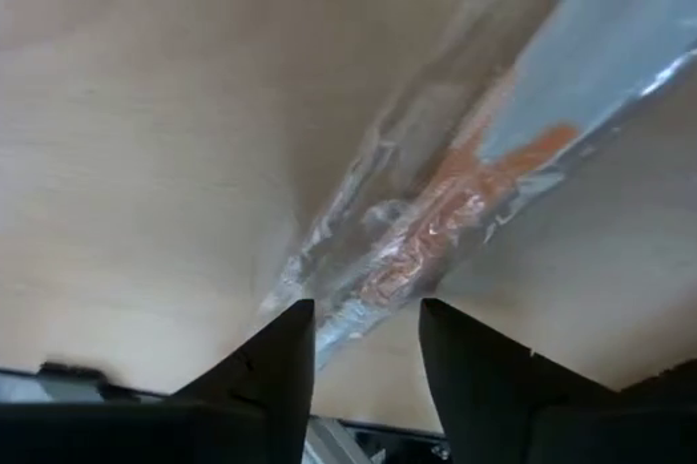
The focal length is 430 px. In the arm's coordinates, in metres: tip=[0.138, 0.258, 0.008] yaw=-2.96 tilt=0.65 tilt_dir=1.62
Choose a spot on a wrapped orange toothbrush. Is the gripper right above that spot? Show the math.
Wrapped orange toothbrush: at (456, 205)
Where the gripper would land: (368, 290)
Error right in the picture ≈ 0.014 m
Error up in the picture ≈ 0.034 m
Picture right, in the arm's axes = (cos(yaw), sin(yaw)) = (cos(-2.96), sin(-2.96)) = (-0.984, -0.181)
Picture up, in the arm's axes = (-sin(yaw), cos(yaw)) = (0.181, -0.984)
Move = error right * picture right + error up * picture up = 0.014 * (-0.984, -0.181) + 0.034 * (0.181, -0.984) = (-0.008, -0.036) m
New position = tip + move = (0.138, 0.258) + (-0.008, -0.036) = (0.130, 0.222) m
Length of the move = sqrt((-0.008)^2 + (-0.036)^2) = 0.037 m
Lined up (within 0.02 m)? 0.037 >= 0.02, so no
